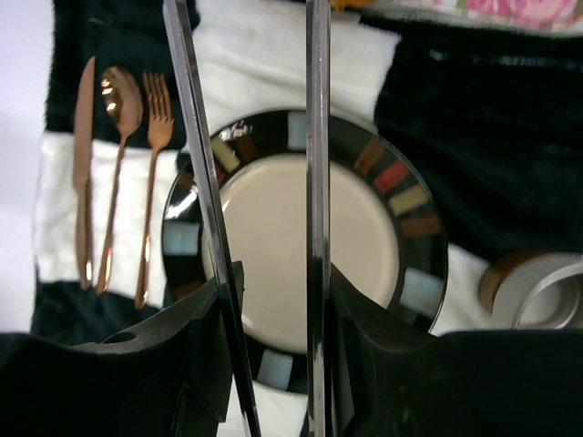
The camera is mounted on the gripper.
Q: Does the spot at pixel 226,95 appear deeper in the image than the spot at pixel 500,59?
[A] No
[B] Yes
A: [B]
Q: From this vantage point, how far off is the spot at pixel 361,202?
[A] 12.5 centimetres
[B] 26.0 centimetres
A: [B]
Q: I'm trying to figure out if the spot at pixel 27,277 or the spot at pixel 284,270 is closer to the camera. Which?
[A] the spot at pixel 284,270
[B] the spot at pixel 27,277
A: [A]
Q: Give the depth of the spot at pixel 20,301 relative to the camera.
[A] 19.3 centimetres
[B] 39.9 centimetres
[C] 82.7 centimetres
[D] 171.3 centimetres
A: [B]
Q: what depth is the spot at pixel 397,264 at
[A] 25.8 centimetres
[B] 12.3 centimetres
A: [A]
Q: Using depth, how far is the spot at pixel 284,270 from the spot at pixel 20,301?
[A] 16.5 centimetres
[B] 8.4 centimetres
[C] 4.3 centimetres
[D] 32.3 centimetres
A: [D]
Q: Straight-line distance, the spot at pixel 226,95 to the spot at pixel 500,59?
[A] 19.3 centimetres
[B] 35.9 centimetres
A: [A]
